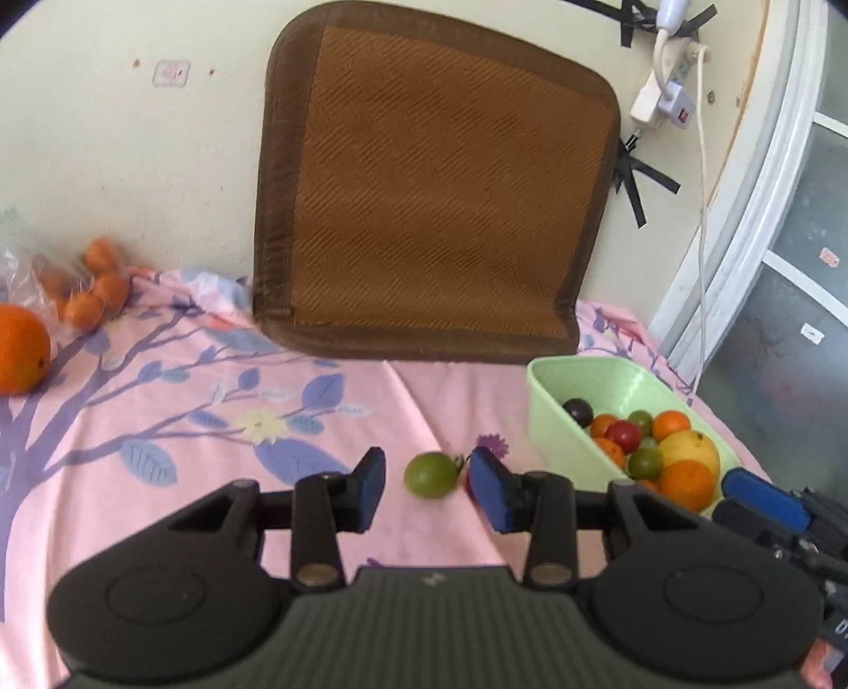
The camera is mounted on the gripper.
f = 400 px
Next, the distance between the light green tray at (583, 371) and the brown woven mat at (435, 212). Use inches. A rough figure will do. Say it as you would aloud. -> Eight inches.
Tell me the distance from the viewpoint to the brown woven mat at (435, 212). Use inches. A rough figure will do. Say it as you would aloud. -> Fourteen inches.
Is the green tomato at (432, 475)'s width under 0.63 inches? (yes/no) -> No.
I want to know how far the green tomato at (432, 475) is from the camera. Use inches. A rough figure will do. Say it as you would aloud. -> Eight inches.
Find the distance between the light green tray at (583, 371) and the camera. Use inches. A rough figure will do. Say it as you would aloud. -> Thirteen inches.
